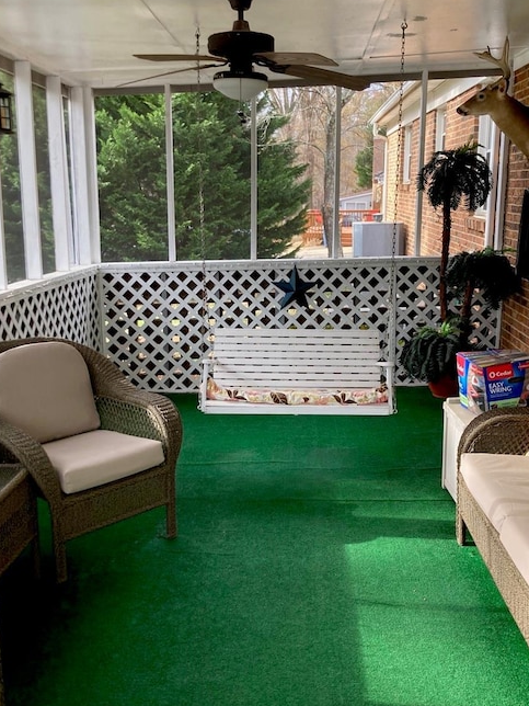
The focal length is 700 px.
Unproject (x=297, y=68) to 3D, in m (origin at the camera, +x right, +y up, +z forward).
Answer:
(0.16, 1.35, 3.31)

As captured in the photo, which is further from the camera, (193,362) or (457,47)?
(193,362)

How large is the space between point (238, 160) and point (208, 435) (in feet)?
8.93

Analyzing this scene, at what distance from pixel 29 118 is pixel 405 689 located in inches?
170

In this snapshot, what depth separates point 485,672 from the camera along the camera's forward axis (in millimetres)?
2422

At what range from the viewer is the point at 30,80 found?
16.1 ft

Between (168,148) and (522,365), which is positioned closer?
(522,365)

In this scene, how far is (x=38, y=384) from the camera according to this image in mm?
3481

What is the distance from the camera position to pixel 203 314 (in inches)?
235

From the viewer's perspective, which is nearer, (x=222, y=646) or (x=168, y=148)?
(x=222, y=646)

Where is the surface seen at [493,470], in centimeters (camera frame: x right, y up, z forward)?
(97, -50, 296)

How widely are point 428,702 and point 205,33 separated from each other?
3.92 metres

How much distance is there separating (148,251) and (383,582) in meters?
4.23

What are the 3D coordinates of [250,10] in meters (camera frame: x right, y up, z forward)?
(-0.08, 1.90, 3.85)

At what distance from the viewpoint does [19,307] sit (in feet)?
14.7

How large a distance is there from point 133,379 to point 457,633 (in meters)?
4.01

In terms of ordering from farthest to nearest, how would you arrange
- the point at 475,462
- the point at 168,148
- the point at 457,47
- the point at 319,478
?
1. the point at 168,148
2. the point at 457,47
3. the point at 319,478
4. the point at 475,462

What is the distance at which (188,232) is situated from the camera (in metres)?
6.91

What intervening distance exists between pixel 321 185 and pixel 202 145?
3.89ft

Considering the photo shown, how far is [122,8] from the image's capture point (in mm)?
3724

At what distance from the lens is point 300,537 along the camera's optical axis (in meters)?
3.41

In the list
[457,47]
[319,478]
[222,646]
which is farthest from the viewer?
[457,47]

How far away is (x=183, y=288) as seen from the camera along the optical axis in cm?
593
